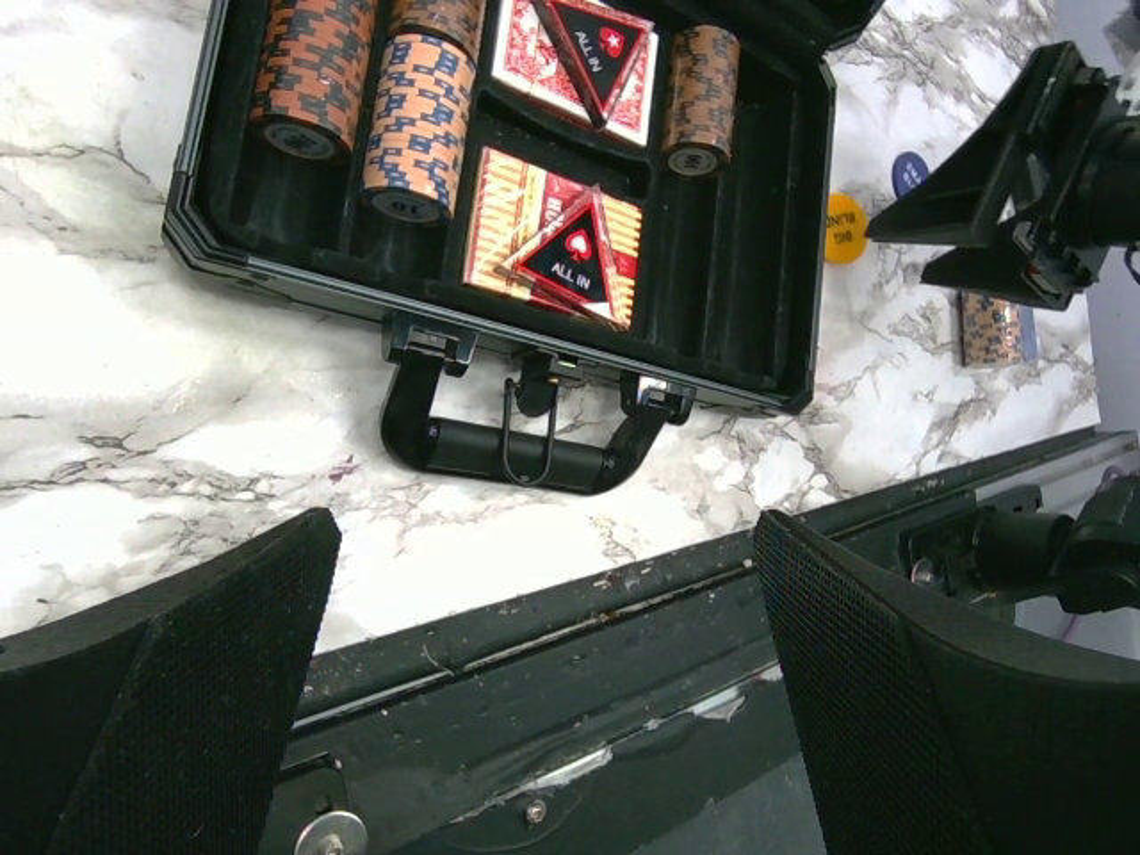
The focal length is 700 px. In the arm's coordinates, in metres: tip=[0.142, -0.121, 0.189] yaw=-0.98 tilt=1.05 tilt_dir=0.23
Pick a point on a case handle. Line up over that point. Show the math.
Case handle: pixel (446, 446)
Spot straight below the gripper: (342, 505)
Offset right in the picture ≈ 0.039 m
Offset up in the picture ≈ 0.027 m
Picture right, in the arm's axes = (cos(yaw), sin(yaw)) = (cos(-0.98), sin(-0.98)) = (0.557, -0.830)
Picture up, in the arm's axes = (-sin(yaw), cos(yaw)) = (0.830, 0.557)
Move = offset right * picture right + offset up * picture up = 0.039 * (0.557, -0.830) + 0.027 * (0.830, 0.557) = (0.044, -0.017) m
New position = tip + move = (0.142, -0.121) + (0.044, -0.017) = (0.186, -0.138) m
Distance to move = sqrt(0.044^2 + (-0.017)^2) = 0.047 m
Lined up to begin with (within 0.02 m)? 0.047 >= 0.02, so no
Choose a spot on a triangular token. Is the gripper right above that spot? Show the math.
Triangular token: pixel (567, 266)
Spot straight below the gripper: (342, 505)
Offset right in the picture ≈ 0.092 m
Offset up in the picture ≈ 0.112 m
Picture right, in the arm's axes = (cos(yaw), sin(yaw)) = (cos(-0.98), sin(-0.98)) = (0.557, -0.830)
Picture up, in the arm's axes = (-sin(yaw), cos(yaw)) = (0.830, 0.557)
Move = offset right * picture right + offset up * picture up = 0.092 * (0.557, -0.830) + 0.112 * (0.830, 0.557) = (0.144, -0.014) m
New position = tip + move = (0.142, -0.121) + (0.144, -0.014) = (0.286, -0.135) m
Distance to move = sqrt(0.144^2 + (-0.014)^2) = 0.145 m
Lined up (within 0.02 m)? 0.145 >= 0.02, so no
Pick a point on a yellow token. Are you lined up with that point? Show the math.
Yellow token: pixel (845, 248)
Spot straight below the gripper: (342, 505)
Offset right in the picture ≈ 0.337 m
Offset up in the picture ≈ 0.174 m
Picture right, in the arm's axes = (cos(yaw), sin(yaw)) = (cos(-0.98), sin(-0.98)) = (0.557, -0.830)
Picture up, in the arm's axes = (-sin(yaw), cos(yaw)) = (0.830, 0.557)
Move = offset right * picture right + offset up * picture up = 0.337 * (0.557, -0.830) + 0.174 * (0.830, 0.557) = (0.332, -0.183) m
New position = tip + move = (0.142, -0.121) + (0.332, -0.183) = (0.474, -0.304) m
Distance to move = sqrt(0.332^2 + (-0.183)^2) = 0.379 m
Lined up (within 0.02 m)? 0.379 >= 0.02, so no
